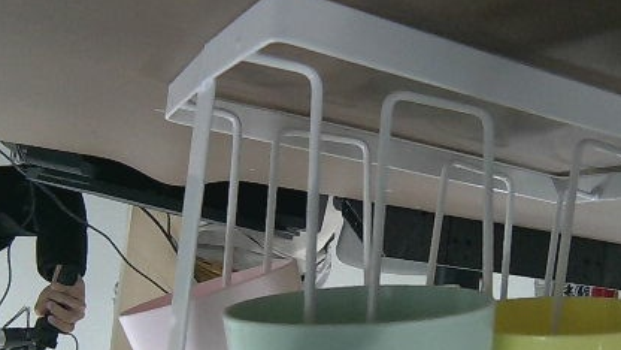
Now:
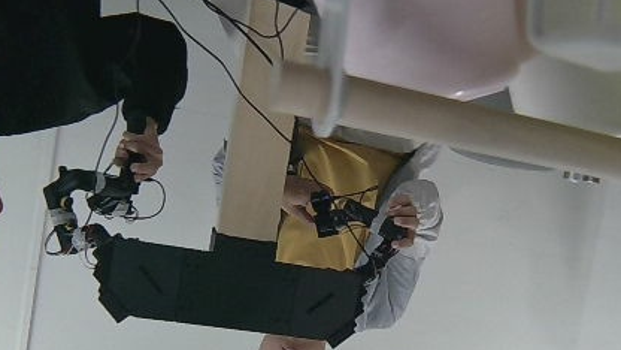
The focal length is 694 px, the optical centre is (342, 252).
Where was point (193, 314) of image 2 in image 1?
out of view
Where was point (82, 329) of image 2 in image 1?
out of view
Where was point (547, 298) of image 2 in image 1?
out of view
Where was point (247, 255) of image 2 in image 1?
out of view
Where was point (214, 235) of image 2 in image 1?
out of view
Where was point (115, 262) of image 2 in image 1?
out of view
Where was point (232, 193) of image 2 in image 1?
out of view
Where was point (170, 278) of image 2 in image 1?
out of view
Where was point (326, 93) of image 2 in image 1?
out of view
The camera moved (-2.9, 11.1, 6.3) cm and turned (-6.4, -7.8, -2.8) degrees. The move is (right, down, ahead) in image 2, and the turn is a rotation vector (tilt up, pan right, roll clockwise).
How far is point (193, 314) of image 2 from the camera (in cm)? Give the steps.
In image 1: out of view, so can't triangulate
Estimated depth ≈ 111.0 cm
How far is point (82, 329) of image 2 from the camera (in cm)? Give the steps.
In image 1: out of view, so can't triangulate
Estimated depth ≈ 234.4 cm
